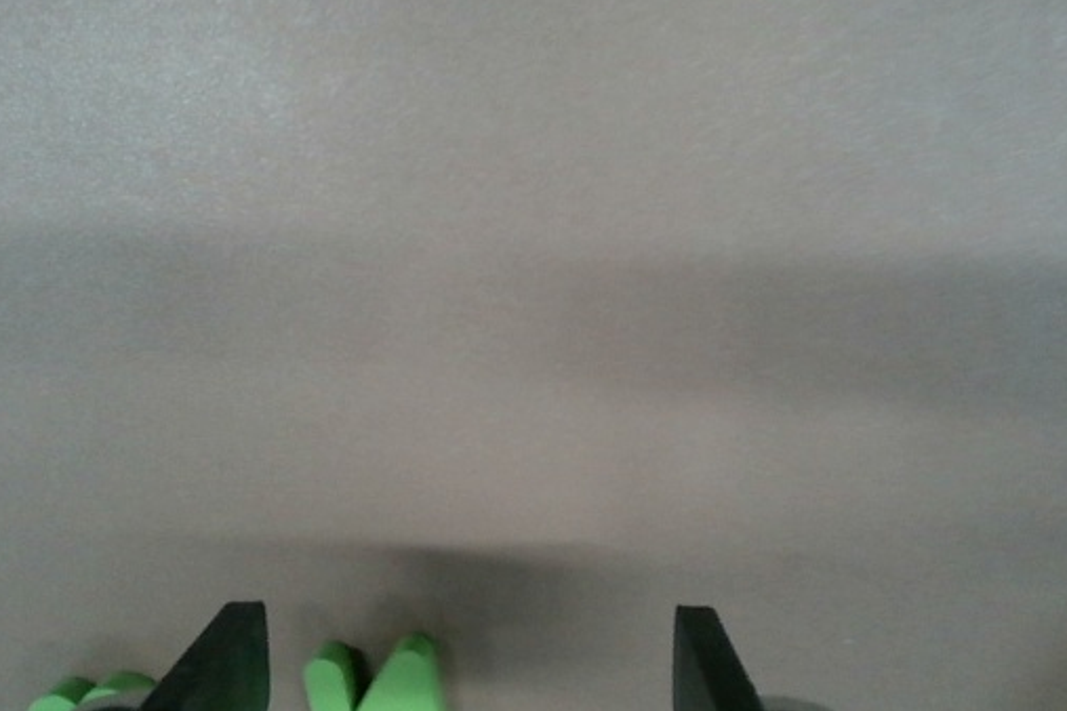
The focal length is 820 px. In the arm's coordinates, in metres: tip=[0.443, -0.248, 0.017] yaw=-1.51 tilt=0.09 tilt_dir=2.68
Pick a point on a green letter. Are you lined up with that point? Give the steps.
Green letter: at (403, 697)
Spot straight below the gripper: (481, 598)
Error right in the picture ≈ -0.018 m
Error up in the picture ≈ -0.021 m
Picture right, in the arm's axes = (cos(yaw), sin(yaw)) = (cos(-1.51), sin(-1.51)) = (0.061, -0.998)
Picture up, in the arm's axes = (-sin(yaw), cos(yaw)) = (0.998, 0.061)
Move = error right × picture right + error up × picture up = -0.018 × (0.061, -0.998) + (-0.021) × (0.998, 0.061) = (-0.022, 0.017) m
Goal = tip + move = (0.443, -0.248) + (-0.022, 0.017) = (0.421, -0.231) m
Distance to move = √((-0.022)² + 0.017²) = 0.028 m
Lined up (within 0.02 m)? 0.028 ≥ 0.02, so no
